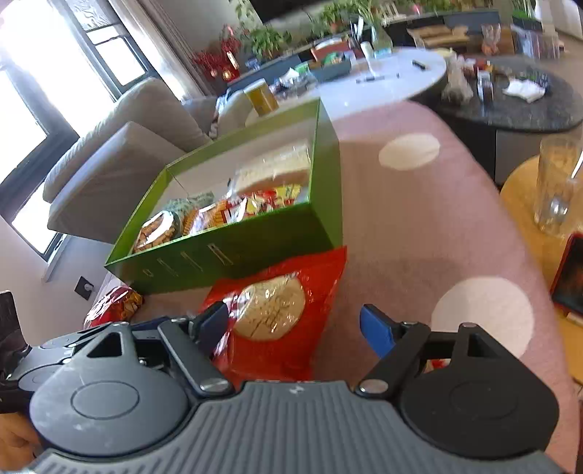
| depth reading for the red bag @ (277,314) | 13 cm. |
| depth reading for the spot at pixel (242,203) | 26 cm. |
| depth reading for the spot at pixel (475,113) | 54 cm. |
| depth reading for the spot at pixel (456,290) | 16 cm. |
| depth reading for the spot at pixel (380,302) | 18 cm. |
| depth reading for the spot at pixel (318,329) | 13 cm. |
